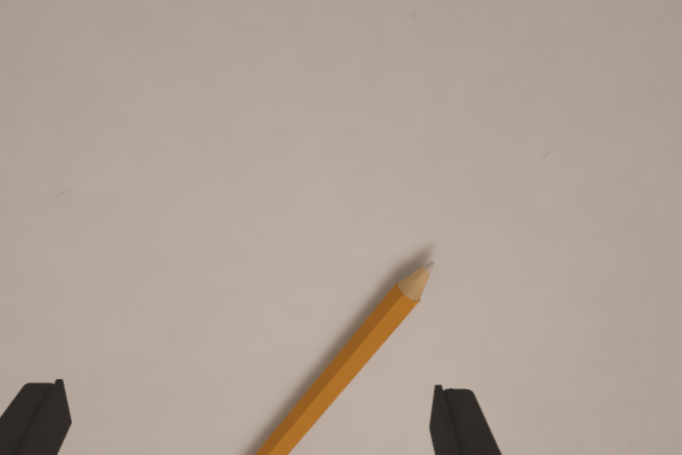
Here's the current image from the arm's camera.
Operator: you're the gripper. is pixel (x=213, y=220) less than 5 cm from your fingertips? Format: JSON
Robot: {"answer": false}
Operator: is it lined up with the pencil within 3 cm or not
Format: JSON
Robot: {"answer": false}
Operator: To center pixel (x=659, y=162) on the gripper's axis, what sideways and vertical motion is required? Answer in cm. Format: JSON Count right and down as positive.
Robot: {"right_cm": 11.6, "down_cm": -1.1}
